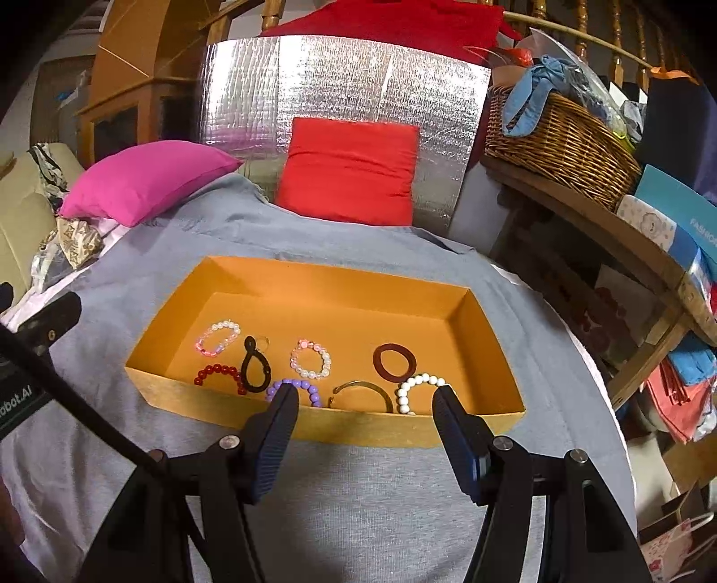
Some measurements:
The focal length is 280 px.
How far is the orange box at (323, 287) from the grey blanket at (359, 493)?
Close to 25.0 centimeters.

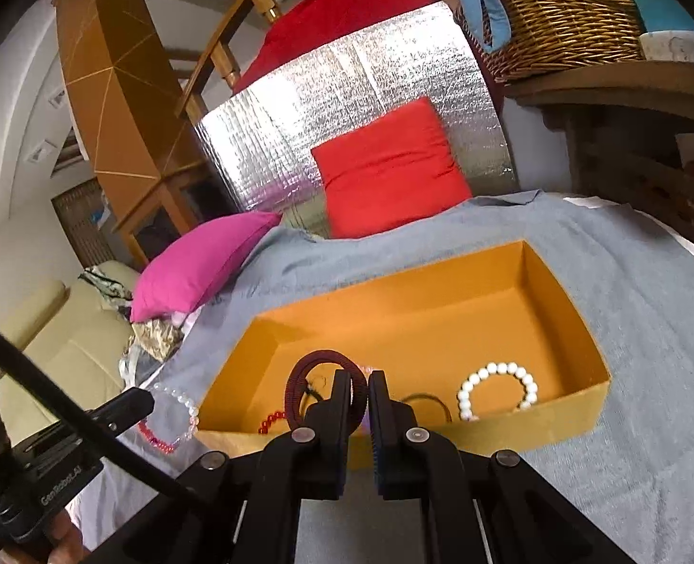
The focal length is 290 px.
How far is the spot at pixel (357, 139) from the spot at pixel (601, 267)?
Close to 75.8 centimeters.

